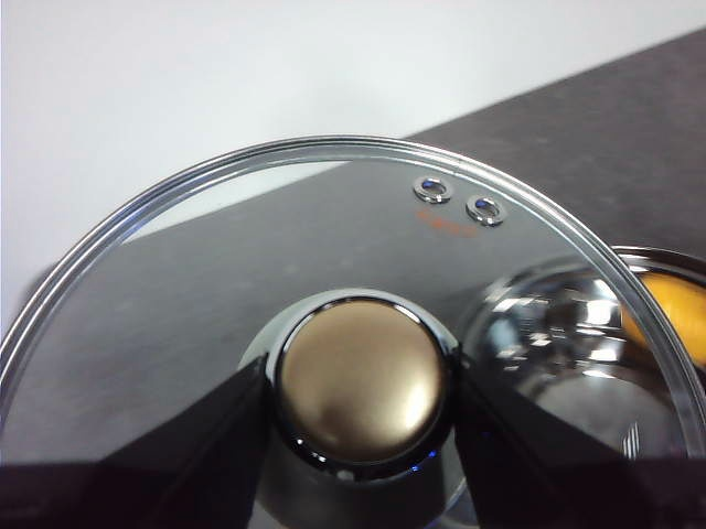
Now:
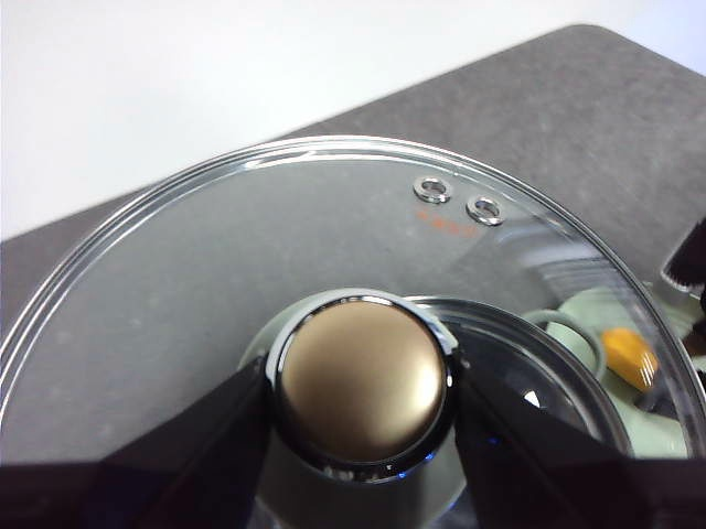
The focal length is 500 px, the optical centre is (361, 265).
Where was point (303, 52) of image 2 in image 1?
[506, 27]
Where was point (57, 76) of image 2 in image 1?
[300, 58]
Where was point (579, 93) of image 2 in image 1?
out of view
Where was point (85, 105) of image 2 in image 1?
[317, 83]
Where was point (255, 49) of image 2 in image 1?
[461, 27]
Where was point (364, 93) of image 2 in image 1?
[564, 66]
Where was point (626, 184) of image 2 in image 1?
out of view
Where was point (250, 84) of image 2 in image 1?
[453, 60]
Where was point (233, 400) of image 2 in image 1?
on the gripper
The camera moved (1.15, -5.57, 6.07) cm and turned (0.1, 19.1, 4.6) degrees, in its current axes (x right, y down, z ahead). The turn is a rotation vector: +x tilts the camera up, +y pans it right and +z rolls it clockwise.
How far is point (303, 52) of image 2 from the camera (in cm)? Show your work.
Match in image 1: (506, 27)
Lens distortion: small
Without the rotation = (506, 27) rotated by (-0.1, -19.1, -4.6) degrees = (317, 32)
Parallax in y = 32 - 52 = -20 px
Pixels from centre = 32 - 265 = -233 px
Depth = (focal length * move down - pixels from centre * move ahead) / parallax = (500 * (-5.57) - (-233) * 6.07) / (-20) = (-2785 - (-1414.31)) / (-20) = -1370.69 / (-20) = 68.5 cm
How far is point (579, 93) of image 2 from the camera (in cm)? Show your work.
Match in image 1: out of view, so can't triangulate
Depth ~ 79.3 cm
